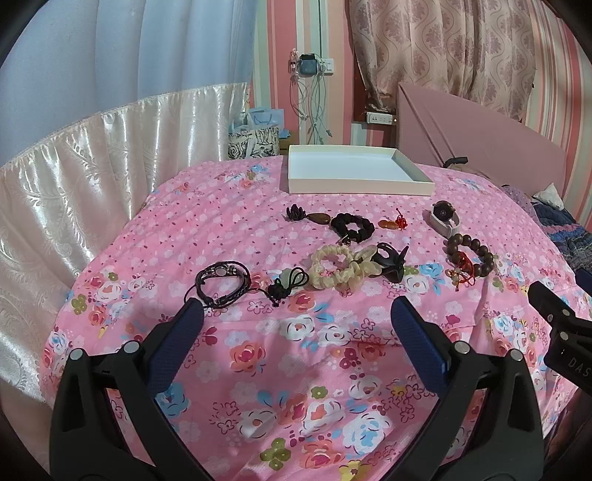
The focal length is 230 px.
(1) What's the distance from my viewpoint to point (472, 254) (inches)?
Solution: approx. 12 in
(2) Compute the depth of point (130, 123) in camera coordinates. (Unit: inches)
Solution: approx. 13 in
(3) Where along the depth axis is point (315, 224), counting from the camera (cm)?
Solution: approx. 37 cm
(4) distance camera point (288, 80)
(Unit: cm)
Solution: approx. 100 cm
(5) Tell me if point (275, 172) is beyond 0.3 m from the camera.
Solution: yes
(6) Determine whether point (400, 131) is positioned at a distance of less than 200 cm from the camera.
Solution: yes
